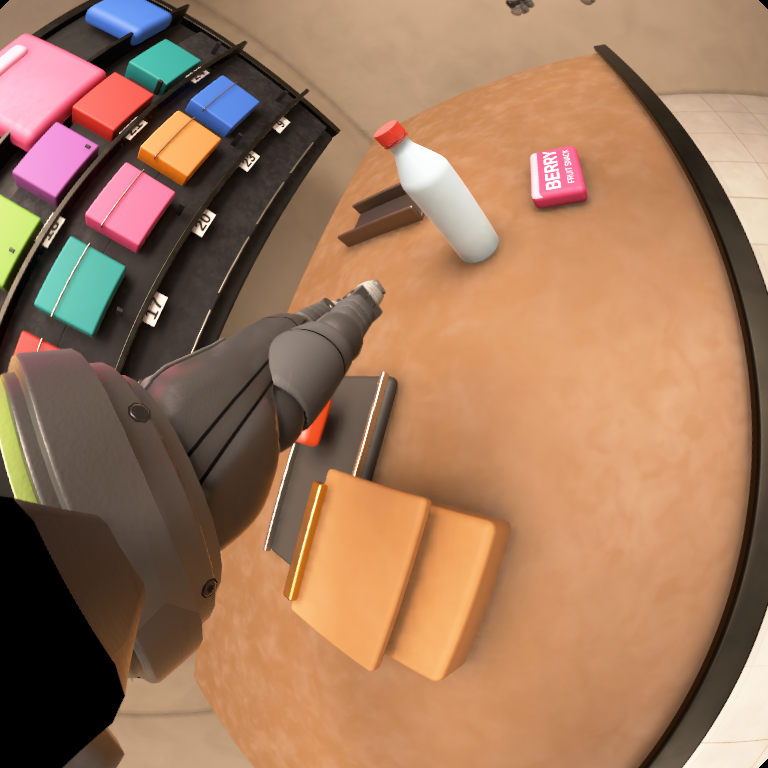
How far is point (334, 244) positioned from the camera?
63.7 centimetres

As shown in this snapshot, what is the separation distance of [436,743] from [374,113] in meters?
3.157

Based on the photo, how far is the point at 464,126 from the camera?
51.8 cm

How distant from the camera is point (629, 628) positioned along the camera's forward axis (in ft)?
0.444

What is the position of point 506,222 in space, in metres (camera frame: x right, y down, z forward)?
(0.155, -0.204, 0.353)

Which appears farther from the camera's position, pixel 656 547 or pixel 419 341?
pixel 419 341

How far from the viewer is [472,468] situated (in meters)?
0.275

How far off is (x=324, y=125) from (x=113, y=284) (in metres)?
1.124

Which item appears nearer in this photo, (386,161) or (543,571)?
(543,571)

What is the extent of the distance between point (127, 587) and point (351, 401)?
1.203ft

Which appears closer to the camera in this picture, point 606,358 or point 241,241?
point 606,358

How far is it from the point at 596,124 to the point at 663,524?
53.0 cm

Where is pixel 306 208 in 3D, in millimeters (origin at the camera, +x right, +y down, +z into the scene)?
(-520, -1177, 1908)

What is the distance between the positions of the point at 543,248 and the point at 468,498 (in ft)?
0.896

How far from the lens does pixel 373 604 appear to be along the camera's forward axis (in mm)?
201

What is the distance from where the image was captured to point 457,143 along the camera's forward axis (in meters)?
0.504

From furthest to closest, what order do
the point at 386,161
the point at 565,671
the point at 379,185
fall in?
the point at 386,161 → the point at 379,185 → the point at 565,671

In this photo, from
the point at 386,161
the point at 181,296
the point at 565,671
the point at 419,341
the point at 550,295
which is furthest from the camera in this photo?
the point at 181,296

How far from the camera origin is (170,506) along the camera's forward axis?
36 mm

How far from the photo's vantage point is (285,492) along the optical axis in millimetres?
402

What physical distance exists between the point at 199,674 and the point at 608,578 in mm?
797

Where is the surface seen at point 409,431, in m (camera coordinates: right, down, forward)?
(0.027, 0.050, 0.336)

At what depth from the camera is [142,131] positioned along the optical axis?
586 millimetres
